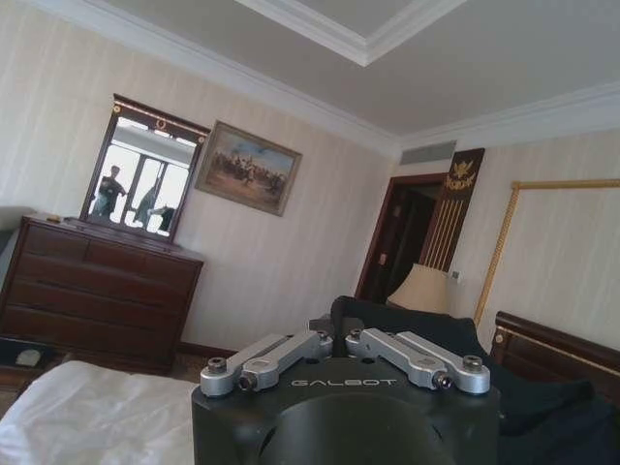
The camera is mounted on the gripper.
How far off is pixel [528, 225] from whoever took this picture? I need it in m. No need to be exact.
2.20 metres
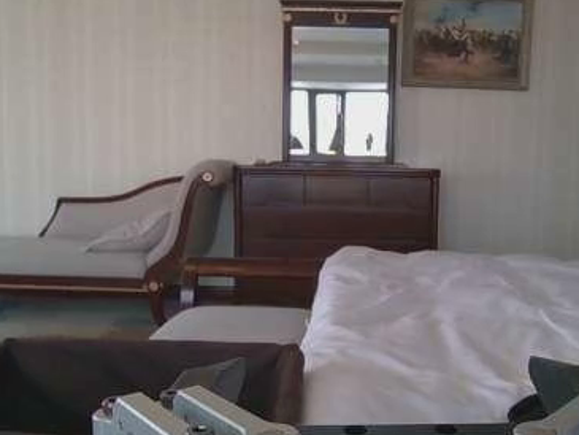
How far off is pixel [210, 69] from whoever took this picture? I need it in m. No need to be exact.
3.88 metres
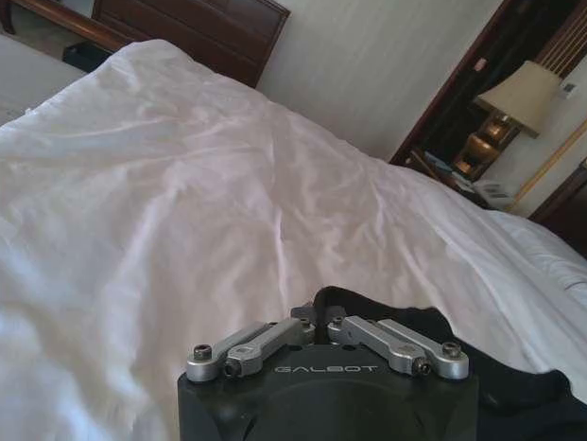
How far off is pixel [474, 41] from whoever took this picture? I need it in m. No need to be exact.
3.11 metres
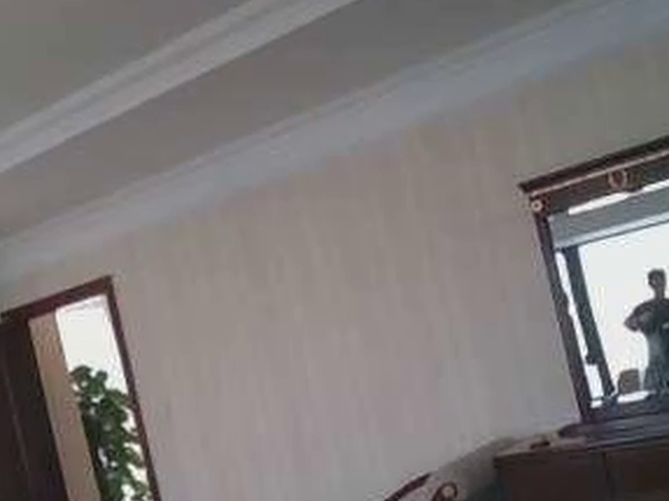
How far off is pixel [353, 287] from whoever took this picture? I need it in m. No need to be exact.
4.10 metres
